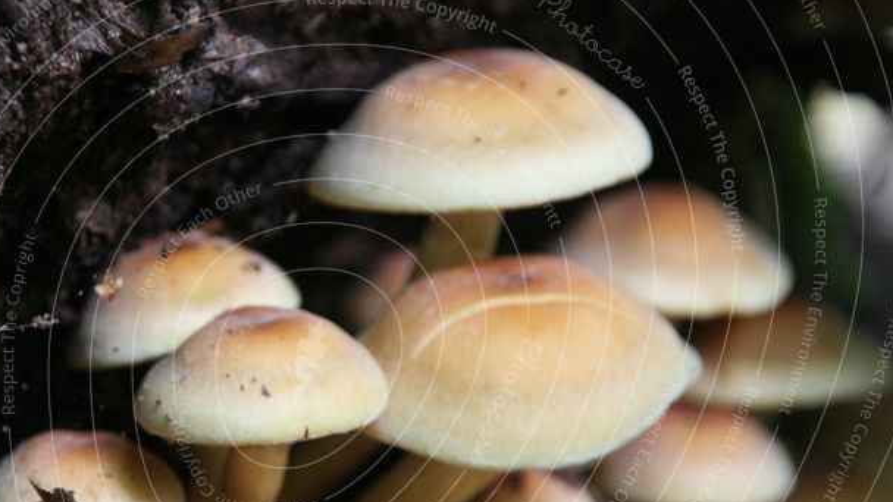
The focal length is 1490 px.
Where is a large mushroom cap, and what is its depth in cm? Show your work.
Pixel: (479, 137)
Opposite edges: (320, 154), (638, 122)
Size in pixels = sqrt((638 - 320)^2 + (154 - 122)^2) = 320 px
Actual size ≈ 4.0 cm
Depth = focal length * actual size / size in pixels = 1490 * 4.0 / 320 = 18.6 cm
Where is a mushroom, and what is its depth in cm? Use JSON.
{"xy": [501, 391], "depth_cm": 17.7}
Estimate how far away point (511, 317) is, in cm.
18.0
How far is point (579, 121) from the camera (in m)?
0.185
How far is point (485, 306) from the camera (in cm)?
18.1
